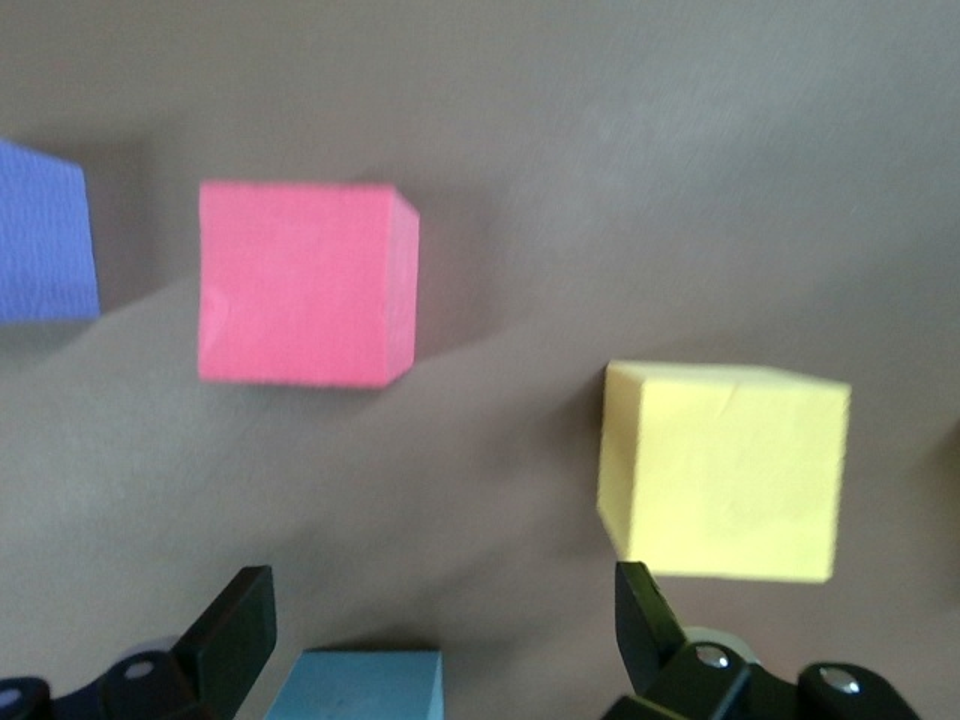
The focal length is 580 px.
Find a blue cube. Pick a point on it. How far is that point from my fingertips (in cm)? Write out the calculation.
Where the fingertips would meet: pixel (445, 573), depth ≈ 16.4 cm
Blue cube: pixel (48, 276), depth ≈ 21.2 cm
Forward = object depth - fingertip depth = 21.2 - 16.4 = 4.8 cm
Right of the fingertips ≈ -14.9 cm
Down from the fingertips ≈ -9.1 cm
Distance = √(forward² + right² + down²) = √(4.8² + (-14.9)² + (-9.1)²) = 18.1 cm
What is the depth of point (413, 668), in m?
0.238
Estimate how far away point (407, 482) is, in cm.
23.9
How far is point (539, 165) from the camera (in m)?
0.225
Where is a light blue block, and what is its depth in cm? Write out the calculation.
Pixel: (338, 683)
Edge pixels: (285, 685), (441, 685)
Span in pixels = 441 - 285 = 156 px
True span ≈ 6.2 cm
Depth = focal length · true span / span in pixels = 580 · 6.2 / 156 = 23.1 cm
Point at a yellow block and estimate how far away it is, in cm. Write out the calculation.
Pixel: (722, 458)
Edge pixels: (600, 463), (841, 479)
Span in pixels = √((841 - 600)² + (479 - 463)²) = 242 px
True span ≈ 8.0 cm
Depth = focal length · true span / span in pixels = 580 · 8.0 / 242 = 19.2 cm
